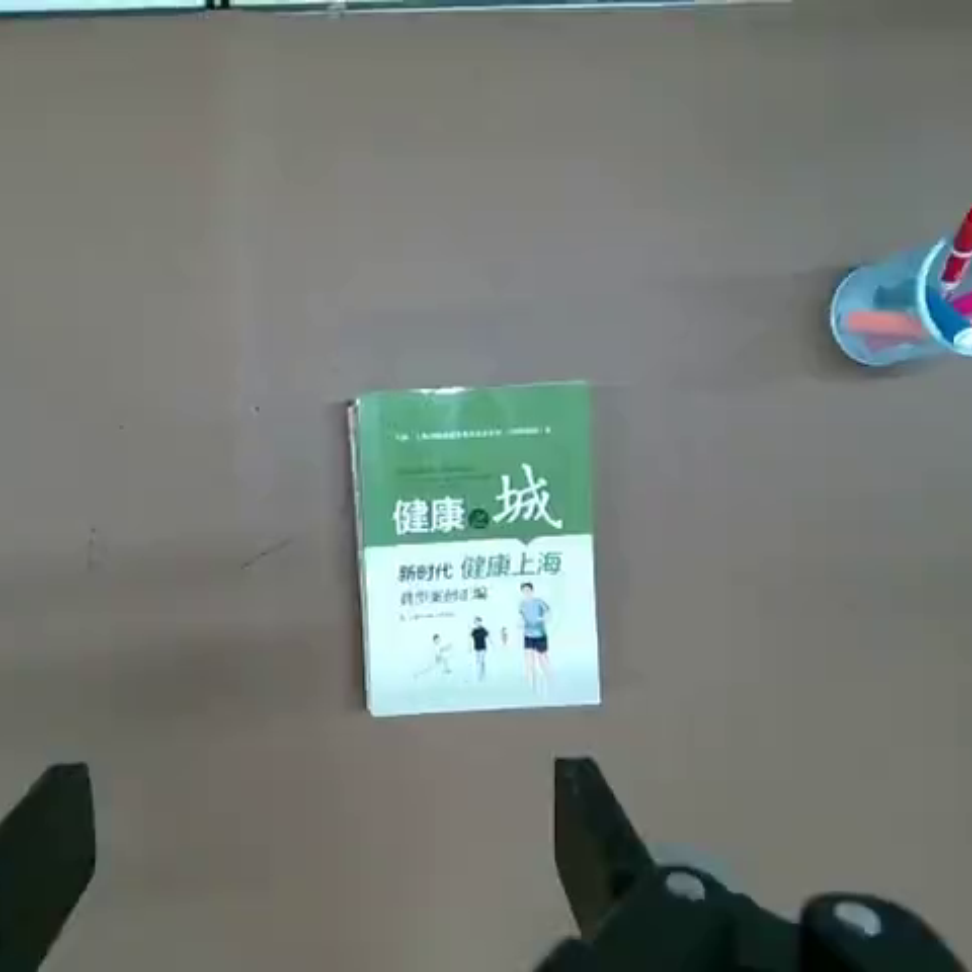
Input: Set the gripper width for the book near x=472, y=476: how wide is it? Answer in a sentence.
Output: It measures about 17.3 cm.
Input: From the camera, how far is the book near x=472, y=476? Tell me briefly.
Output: Roughly 57.4 cm from the viewpoint.
